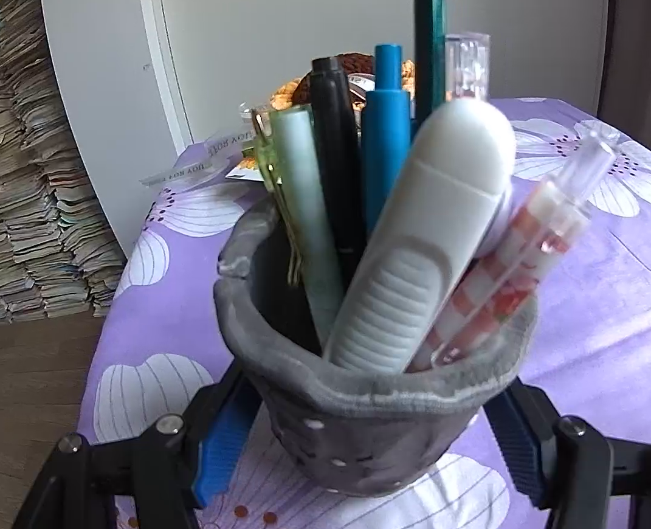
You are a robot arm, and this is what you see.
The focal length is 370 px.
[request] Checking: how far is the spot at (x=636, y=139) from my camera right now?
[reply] 69.8 cm
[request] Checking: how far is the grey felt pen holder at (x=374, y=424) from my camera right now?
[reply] 6.2 cm
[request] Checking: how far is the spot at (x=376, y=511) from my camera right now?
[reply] 12.4 cm
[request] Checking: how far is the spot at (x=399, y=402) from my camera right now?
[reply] 5.9 cm
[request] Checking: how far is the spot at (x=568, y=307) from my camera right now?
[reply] 18.2 cm
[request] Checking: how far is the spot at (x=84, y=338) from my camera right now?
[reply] 95.0 cm
